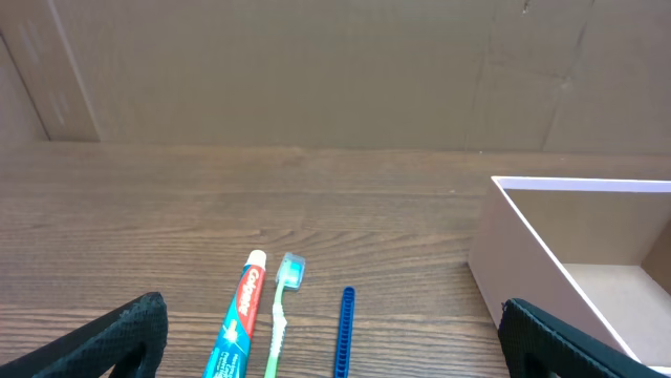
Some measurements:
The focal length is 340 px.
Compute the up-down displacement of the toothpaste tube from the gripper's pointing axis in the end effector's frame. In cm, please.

down: 14.2 centimetres

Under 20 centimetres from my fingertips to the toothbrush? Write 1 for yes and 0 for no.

0

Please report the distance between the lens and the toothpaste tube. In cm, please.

26.8 centimetres

